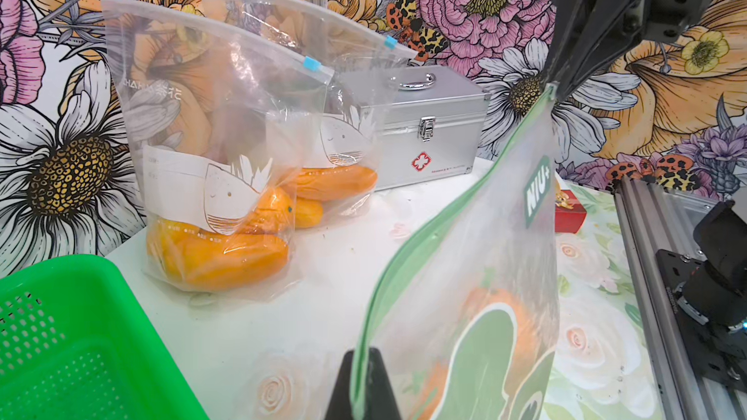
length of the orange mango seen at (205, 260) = 17.0 centimeters
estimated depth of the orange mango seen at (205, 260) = 40.0 centimeters
